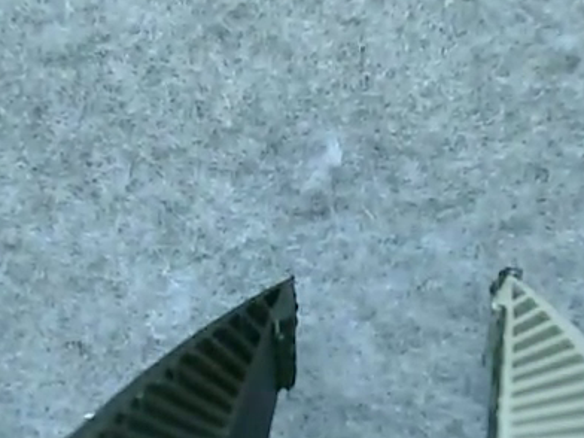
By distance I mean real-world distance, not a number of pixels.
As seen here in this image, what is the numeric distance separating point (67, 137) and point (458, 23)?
0.086 meters

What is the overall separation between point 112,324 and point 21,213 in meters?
0.032

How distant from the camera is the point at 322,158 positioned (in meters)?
0.138

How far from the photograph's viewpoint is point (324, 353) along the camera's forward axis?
142 millimetres

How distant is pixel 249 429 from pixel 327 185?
0.175ft

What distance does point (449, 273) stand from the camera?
134 millimetres

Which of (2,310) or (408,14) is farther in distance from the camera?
(2,310)

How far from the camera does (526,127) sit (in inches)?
5.05

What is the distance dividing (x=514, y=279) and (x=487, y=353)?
0.016 meters

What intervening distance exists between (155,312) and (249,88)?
0.173 ft

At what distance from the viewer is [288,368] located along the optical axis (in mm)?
127

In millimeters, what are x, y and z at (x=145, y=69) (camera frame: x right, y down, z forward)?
(-31, -32, 144)

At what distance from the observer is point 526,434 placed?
3.51 inches

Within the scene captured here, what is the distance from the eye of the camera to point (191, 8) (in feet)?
0.462

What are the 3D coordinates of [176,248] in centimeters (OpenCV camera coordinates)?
(-2.5, 0.6, 14.7)

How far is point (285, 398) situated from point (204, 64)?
0.073 m

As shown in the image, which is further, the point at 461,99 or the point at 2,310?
the point at 2,310

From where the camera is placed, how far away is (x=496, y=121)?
0.424 ft

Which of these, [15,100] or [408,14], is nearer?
[408,14]

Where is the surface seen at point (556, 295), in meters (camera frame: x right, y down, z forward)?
(0.052, 0.015, 0.130)

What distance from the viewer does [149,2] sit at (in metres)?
0.143
